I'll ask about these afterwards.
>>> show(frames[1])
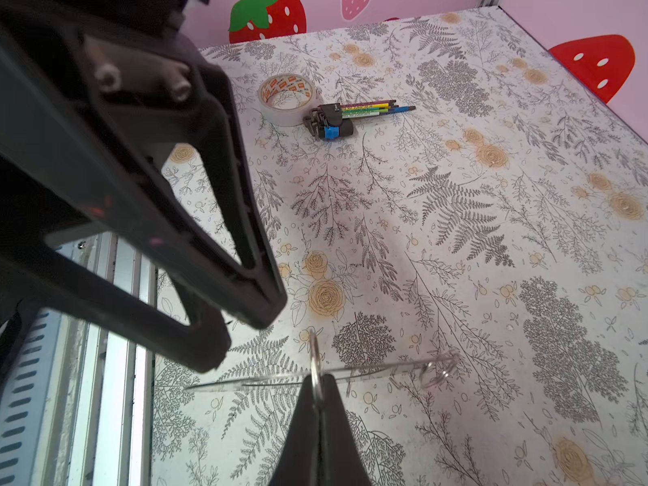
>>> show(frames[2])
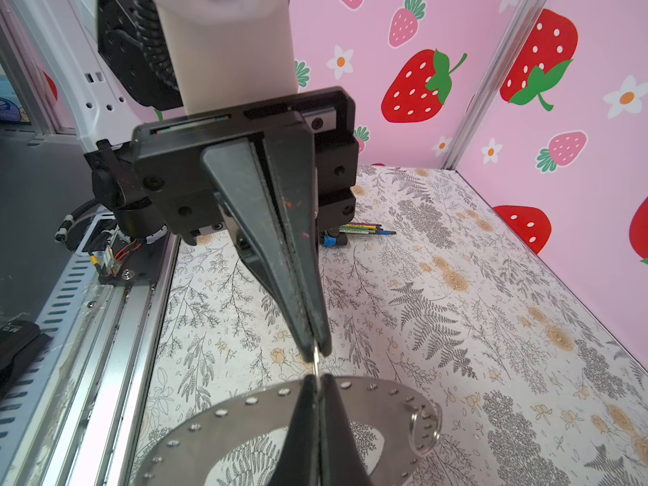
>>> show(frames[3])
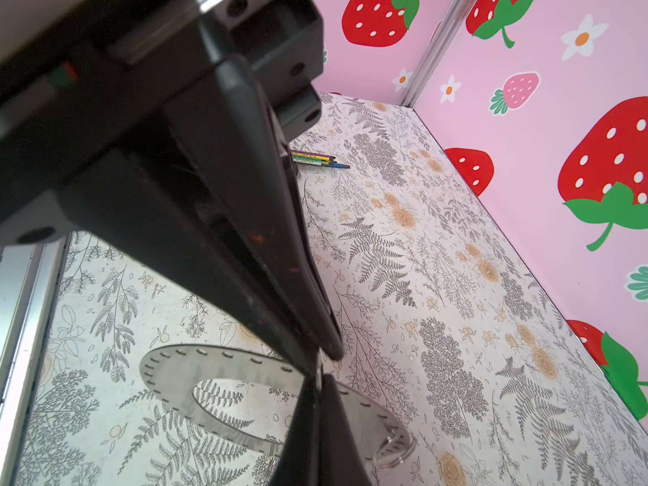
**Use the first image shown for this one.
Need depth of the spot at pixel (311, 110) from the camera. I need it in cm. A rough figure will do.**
41 cm

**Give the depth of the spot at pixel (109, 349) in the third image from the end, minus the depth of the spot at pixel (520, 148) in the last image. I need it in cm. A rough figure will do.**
-29 cm

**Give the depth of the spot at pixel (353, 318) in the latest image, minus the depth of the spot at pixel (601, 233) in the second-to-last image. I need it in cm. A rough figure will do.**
-17 cm

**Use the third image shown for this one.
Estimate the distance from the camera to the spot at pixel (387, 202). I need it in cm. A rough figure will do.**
50 cm

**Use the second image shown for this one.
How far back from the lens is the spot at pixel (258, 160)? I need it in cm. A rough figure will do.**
11 cm

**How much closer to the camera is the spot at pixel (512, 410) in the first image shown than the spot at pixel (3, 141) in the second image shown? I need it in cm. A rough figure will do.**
26 cm

